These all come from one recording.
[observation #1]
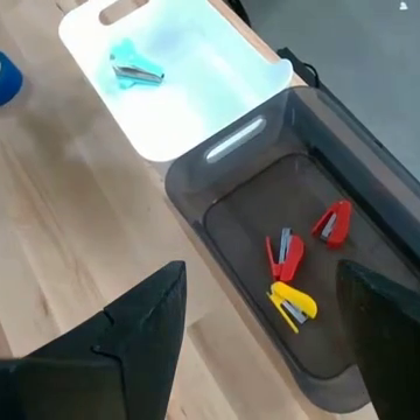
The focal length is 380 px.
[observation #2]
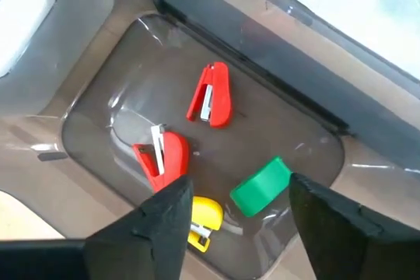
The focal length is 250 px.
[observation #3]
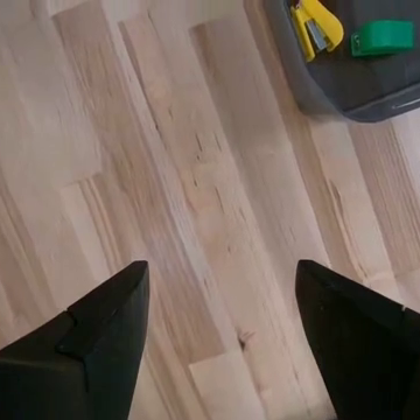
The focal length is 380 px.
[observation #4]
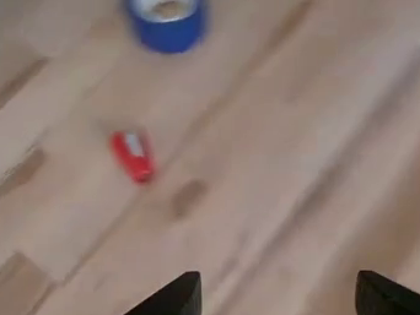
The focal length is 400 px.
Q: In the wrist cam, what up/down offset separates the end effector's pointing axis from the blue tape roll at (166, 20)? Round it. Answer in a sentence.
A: In the wrist view, the vertical jog that puts the tool tip in line with the blue tape roll at (166, 20) is 9 cm up.
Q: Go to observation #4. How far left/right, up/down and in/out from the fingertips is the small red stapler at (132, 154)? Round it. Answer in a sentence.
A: Getting the fingertips onto the small red stapler at (132, 154) requires moving 9 cm to the left, 0 cm up and 18 cm forward.
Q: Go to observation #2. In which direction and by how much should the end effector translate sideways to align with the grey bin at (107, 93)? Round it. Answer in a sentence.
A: Measured sideways from the fingers, the position of the grey bin at (107, 93) is 9 cm to the left.
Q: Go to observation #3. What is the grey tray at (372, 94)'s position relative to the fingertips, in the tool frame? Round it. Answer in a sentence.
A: Expressed in the hand's own frame, the displacement to the grey tray at (372, 94) is 12 cm to the right, 4 cm up and 19 cm forward.
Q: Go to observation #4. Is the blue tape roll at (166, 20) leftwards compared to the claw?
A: yes
